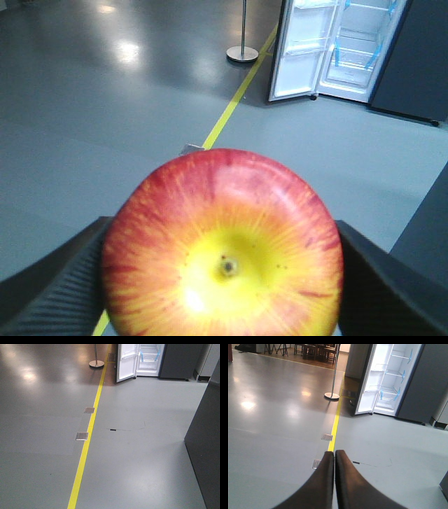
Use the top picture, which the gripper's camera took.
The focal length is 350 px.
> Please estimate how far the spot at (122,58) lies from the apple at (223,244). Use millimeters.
Close to 3023 mm.
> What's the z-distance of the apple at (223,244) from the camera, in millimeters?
About 99 mm.
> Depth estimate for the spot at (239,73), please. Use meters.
The spot at (239,73) sits about 2.754 m away.
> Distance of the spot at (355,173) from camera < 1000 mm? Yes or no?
No.
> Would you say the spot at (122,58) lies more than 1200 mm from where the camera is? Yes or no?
Yes.
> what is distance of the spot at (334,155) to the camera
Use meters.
About 2.007 m.
